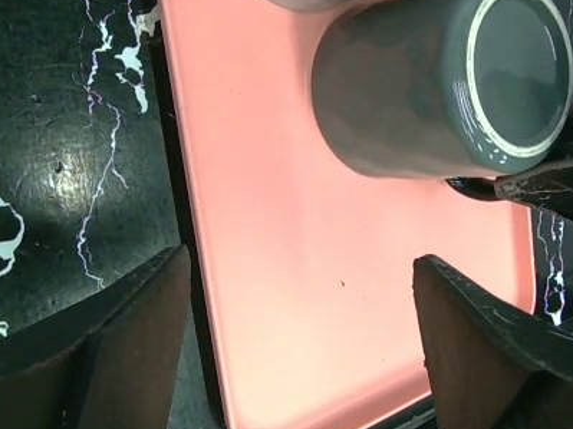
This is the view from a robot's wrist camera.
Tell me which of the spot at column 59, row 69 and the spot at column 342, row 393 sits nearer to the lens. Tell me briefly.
Pretty sure it's the spot at column 59, row 69.

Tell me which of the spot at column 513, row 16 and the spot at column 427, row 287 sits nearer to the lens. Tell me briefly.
Pretty sure it's the spot at column 427, row 287.

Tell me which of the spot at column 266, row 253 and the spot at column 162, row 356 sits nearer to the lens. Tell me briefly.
Pretty sure it's the spot at column 162, row 356.

